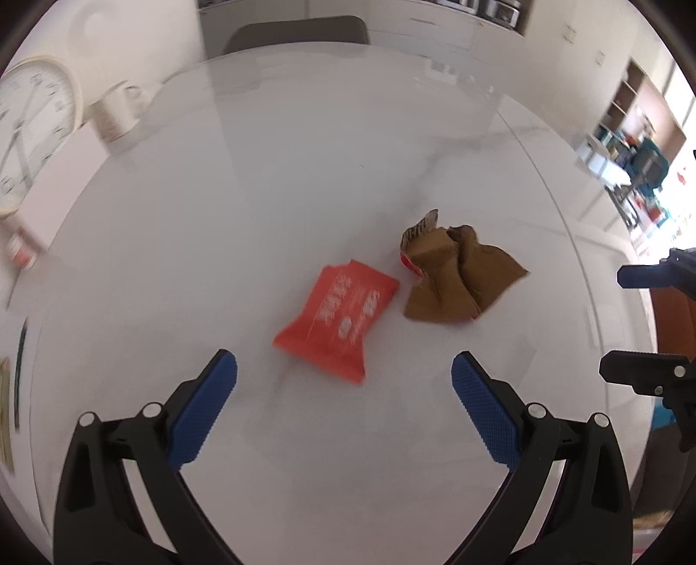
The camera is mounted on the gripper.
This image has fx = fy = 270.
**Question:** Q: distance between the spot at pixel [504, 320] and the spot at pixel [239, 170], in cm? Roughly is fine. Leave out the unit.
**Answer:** 28

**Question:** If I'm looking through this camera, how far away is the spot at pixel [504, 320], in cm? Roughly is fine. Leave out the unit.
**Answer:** 18

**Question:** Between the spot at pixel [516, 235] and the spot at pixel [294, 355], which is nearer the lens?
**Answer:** spot at pixel [294, 355]

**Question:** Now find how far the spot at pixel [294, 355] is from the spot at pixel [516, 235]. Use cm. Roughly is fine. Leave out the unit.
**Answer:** 23

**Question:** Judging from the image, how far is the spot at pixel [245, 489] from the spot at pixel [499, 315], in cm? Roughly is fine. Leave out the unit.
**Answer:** 22

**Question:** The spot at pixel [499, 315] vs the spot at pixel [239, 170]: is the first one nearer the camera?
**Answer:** yes

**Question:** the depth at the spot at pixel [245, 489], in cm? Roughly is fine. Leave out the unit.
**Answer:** 12

